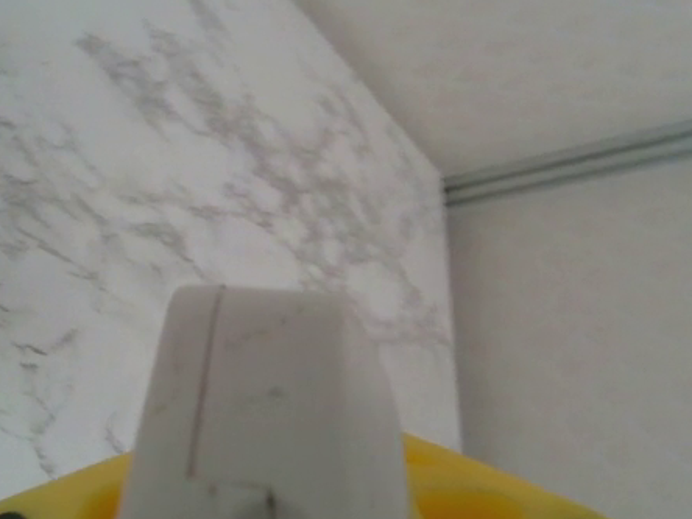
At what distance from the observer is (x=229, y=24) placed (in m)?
0.40

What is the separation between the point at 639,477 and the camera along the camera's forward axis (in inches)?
26.21

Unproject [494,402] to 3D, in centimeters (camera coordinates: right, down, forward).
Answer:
(17.9, 17.4, 75.3)

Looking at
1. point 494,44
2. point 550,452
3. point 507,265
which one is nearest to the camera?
point 494,44

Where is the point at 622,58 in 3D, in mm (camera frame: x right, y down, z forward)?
(265, -193, 610)

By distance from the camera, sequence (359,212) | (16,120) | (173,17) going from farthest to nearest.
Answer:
(359,212)
(173,17)
(16,120)

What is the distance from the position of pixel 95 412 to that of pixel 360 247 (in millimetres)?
315

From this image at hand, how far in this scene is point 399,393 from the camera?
21.94 inches

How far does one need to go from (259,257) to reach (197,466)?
0.34m

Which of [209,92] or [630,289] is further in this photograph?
[630,289]

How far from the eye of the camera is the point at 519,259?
2.616 feet

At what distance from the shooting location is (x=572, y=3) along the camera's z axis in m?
0.53

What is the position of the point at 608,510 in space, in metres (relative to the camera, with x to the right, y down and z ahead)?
(0.278, 0.267, 0.668)

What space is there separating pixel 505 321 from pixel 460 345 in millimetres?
63

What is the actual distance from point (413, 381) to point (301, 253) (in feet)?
0.73

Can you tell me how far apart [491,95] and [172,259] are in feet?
1.51

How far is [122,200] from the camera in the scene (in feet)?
0.94

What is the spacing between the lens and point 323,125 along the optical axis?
19.94 inches

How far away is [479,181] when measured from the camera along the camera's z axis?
2.717 feet

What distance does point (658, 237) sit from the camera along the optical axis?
73.4 centimetres

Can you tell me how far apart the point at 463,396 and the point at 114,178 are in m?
0.59

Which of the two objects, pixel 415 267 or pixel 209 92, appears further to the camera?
pixel 415 267

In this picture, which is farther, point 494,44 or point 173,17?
point 494,44
